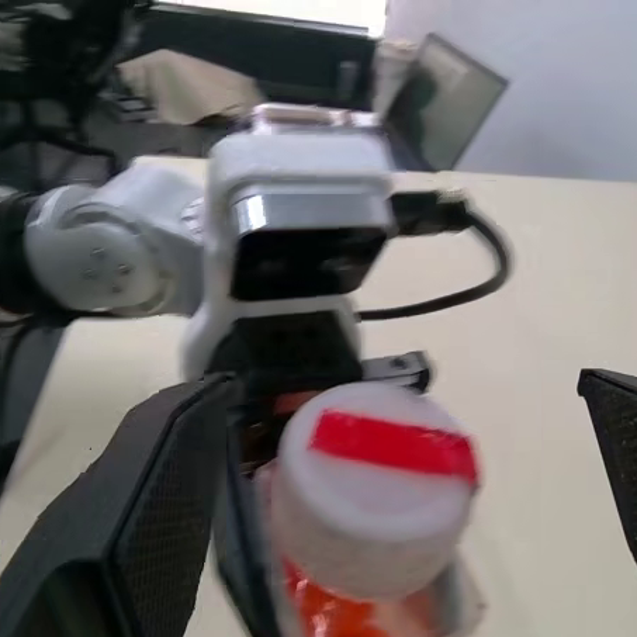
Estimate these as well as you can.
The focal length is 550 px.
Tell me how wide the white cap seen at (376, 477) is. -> About 3.8 cm
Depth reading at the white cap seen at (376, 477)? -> About 10.5 cm
